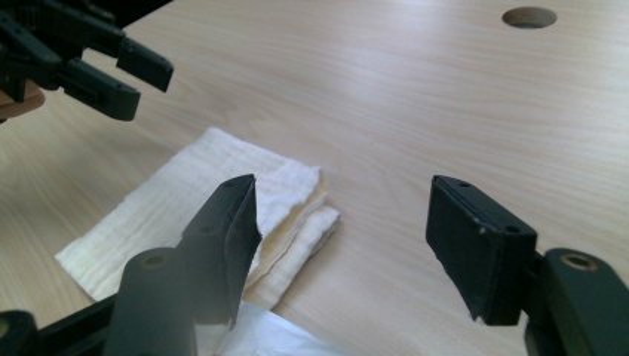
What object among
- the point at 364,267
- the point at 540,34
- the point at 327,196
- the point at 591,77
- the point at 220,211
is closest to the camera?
the point at 220,211

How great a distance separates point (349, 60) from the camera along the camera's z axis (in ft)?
1.121

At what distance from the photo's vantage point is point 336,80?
32.1 cm

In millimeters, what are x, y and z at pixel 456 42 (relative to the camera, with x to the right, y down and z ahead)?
(146, -140, 327)

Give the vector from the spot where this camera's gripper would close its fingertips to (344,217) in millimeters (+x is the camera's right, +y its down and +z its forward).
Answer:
(12, 18, 105)

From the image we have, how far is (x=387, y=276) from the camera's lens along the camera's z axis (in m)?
0.186

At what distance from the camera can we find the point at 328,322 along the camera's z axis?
17.6cm

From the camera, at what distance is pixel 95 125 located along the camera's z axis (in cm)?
35.2

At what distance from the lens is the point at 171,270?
6.3 centimetres

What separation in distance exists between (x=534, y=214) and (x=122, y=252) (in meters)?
0.274

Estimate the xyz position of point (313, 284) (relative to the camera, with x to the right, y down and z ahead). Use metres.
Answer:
(0.000, 0.063, 0.191)

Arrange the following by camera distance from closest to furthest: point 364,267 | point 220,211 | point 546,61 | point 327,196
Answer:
point 220,211 < point 364,267 < point 327,196 < point 546,61

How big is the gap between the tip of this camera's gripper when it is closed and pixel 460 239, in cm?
4.3

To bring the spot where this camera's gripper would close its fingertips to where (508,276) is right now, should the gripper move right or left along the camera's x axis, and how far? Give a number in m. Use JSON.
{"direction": "right", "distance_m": 0.033}

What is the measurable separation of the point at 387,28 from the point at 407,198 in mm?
240

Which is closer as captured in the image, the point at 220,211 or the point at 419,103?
the point at 220,211

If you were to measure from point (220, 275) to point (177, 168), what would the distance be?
0.655ft

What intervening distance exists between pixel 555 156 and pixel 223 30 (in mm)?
419

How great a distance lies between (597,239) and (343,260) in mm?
142

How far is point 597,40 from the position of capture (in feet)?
0.944

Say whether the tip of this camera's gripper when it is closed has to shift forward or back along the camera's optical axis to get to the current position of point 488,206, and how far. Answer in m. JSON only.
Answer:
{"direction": "back", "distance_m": 0.034}

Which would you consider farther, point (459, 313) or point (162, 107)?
point (162, 107)

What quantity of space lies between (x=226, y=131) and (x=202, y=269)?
24.7cm

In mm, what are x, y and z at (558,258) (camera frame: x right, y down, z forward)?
(49, 16, 63)

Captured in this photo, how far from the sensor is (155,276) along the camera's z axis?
0.061 metres

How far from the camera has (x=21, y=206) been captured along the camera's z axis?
0.285 meters

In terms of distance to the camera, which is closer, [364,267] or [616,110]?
[364,267]
